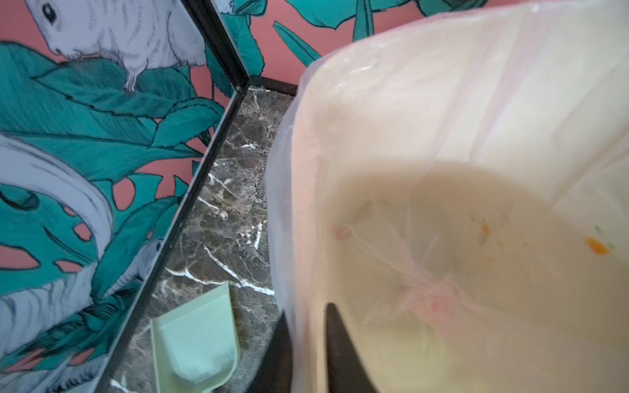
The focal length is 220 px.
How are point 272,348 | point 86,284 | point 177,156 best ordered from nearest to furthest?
point 272,348
point 86,284
point 177,156

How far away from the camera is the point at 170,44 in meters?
0.336

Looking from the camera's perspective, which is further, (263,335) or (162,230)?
(162,230)

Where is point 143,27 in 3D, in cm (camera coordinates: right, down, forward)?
(-22.0, -20.3, 29.4)

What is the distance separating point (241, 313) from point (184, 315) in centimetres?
9.0

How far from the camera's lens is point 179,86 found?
0.371 m

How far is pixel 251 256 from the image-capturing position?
35.5 cm

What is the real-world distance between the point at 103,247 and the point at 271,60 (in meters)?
0.398

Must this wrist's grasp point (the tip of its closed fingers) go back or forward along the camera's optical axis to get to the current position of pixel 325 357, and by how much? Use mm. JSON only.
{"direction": "back", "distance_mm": 21}

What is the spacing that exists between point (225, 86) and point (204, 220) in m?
0.273

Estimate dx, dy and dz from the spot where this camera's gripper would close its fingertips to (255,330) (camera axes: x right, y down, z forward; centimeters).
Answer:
(-7.7, 14.3, 23.1)

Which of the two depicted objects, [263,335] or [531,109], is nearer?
[531,109]

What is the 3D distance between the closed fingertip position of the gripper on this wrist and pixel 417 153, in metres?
0.150

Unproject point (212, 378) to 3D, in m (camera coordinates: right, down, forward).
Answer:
(-0.137, 0.253, 0.317)

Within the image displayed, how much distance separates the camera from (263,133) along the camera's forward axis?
412mm

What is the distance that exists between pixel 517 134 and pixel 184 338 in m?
0.452

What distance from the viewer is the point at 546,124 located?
0.142 m

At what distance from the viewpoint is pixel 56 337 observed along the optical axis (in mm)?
302

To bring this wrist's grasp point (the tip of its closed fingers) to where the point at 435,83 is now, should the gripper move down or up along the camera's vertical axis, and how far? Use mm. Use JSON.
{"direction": "up", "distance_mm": 108}

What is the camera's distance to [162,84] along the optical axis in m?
0.342

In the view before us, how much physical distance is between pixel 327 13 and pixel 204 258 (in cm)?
38.9

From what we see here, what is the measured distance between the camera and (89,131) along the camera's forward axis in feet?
0.887

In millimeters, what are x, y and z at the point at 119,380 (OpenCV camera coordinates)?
(-284, 269, 333)

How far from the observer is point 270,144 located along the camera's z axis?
40.3cm

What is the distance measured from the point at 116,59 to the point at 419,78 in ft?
1.153

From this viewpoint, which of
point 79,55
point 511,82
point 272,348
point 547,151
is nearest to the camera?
point 272,348
